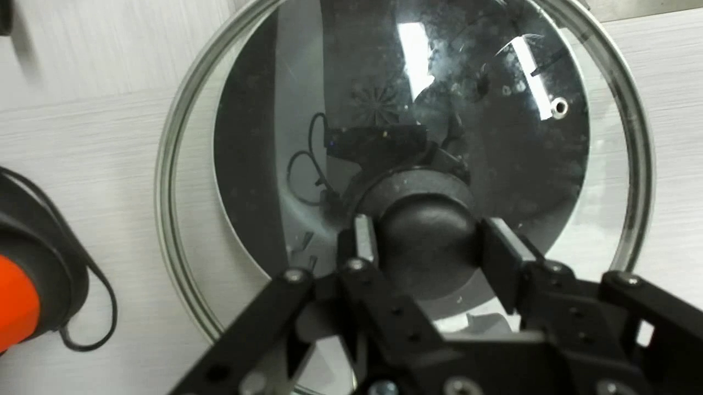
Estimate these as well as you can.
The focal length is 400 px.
Q: Quick one: depth of the point at (300, 57)? Measure in centimetres.
A: 21.1
Q: Quick one: depth of the point at (544, 376)? Measure in centimetres.
A: 8.7
Q: Quick one: depth of the point at (208, 290)? Measure in centimetres.
A: 41.7
